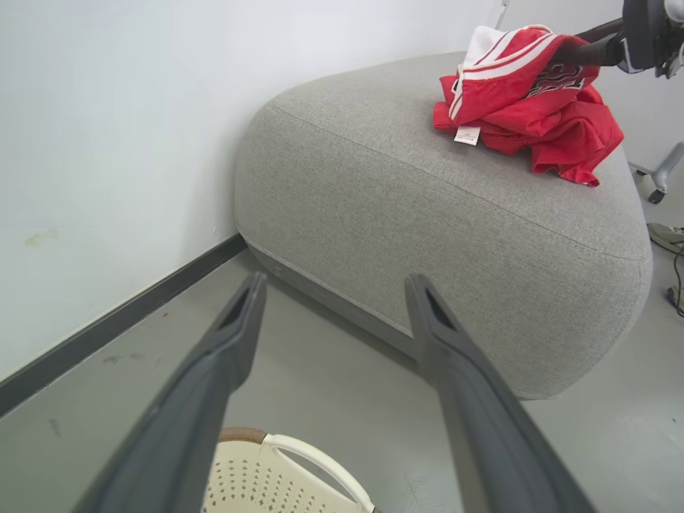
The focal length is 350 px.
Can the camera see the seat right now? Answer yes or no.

Yes

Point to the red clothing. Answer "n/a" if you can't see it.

column 526, row 106

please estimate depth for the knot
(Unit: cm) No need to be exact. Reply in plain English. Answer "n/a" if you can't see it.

n/a

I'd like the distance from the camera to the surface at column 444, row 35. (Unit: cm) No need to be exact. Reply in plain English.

About 103 centimeters from the camera.

